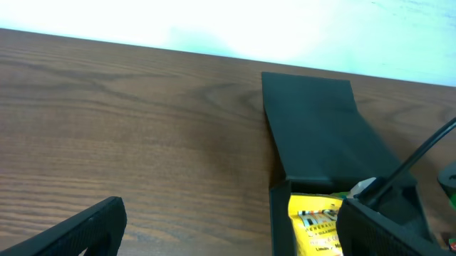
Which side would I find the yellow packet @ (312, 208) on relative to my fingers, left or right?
Right.
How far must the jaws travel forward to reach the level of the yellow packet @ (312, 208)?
Roughly 15.1 centimeters.
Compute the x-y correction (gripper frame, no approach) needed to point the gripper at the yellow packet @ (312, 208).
Right 10.7 centimeters / down 15.2 centimeters.
